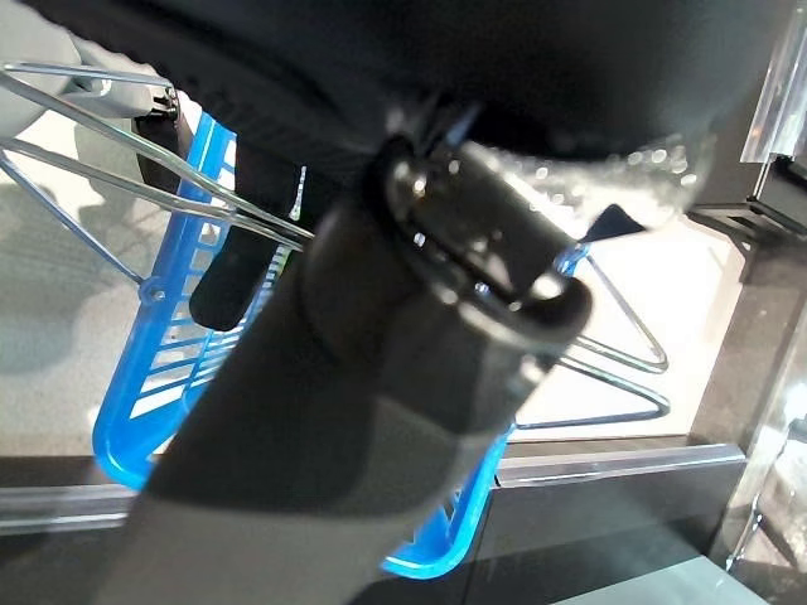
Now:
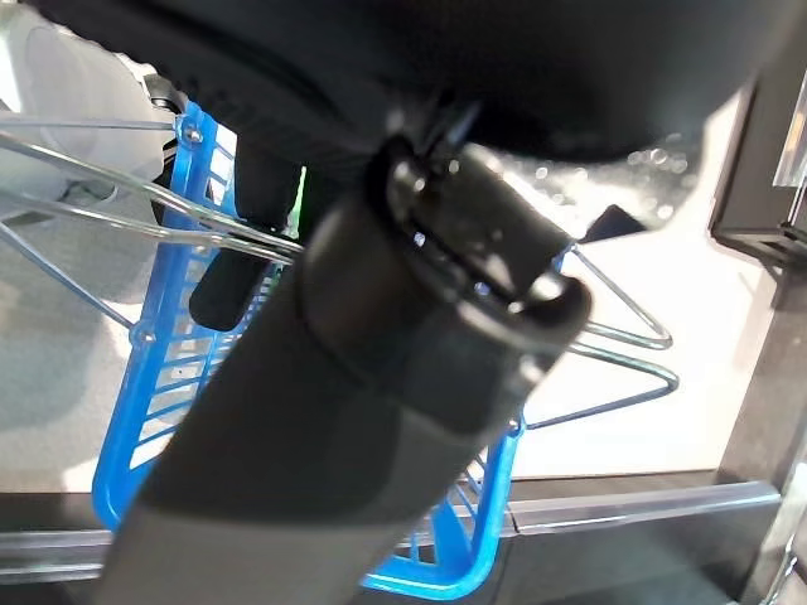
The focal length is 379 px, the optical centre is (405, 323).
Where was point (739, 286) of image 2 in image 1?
[709, 261]
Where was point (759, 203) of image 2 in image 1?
[729, 179]
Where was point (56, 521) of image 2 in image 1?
[55, 474]
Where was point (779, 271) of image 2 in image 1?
[748, 247]
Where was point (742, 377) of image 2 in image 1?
[711, 348]
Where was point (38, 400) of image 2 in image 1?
[34, 362]
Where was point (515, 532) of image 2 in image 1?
[496, 486]
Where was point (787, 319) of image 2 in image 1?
[754, 292]
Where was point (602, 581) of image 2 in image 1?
[578, 534]
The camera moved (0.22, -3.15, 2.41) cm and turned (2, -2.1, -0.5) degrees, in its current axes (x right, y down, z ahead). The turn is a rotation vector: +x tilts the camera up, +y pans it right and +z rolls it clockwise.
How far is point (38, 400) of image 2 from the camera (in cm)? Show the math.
In image 1: (34, 362)
Lens distortion: small
Without the rotation = (34, 362) rotated by (-2, 2.1, 0.5) degrees = (59, 371)
Shift in y = 371 - 400 = -29 px
Pixels from centre = 371 - 323 = 48 px
Depth = (focal length * move down - pixels from centre * move ahead) / shift = (379 * (-3.15) - 48 * 2.41) / (-29) = (-1193.85 - 115.68) / (-29) = -1309.53 / (-29) = 45.2 cm
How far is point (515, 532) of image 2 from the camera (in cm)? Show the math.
In image 1: (496, 486)
Lens distortion: small
Without the rotation = (496, 486) rotated by (-2, 2.1, 0.5) degrees = (511, 504)
Shift in y = 504 - 532 = -28 px
Pixels from centre = 504 - 323 = 181 px
Depth = (focal length * move down - pixels from centre * move ahead) / shift = (379 * (-3.15) - 181 * 2.41) / (-28) = (-1193.85 - 436.21) / (-28) = -1630.06 / (-28) = 58.2 cm
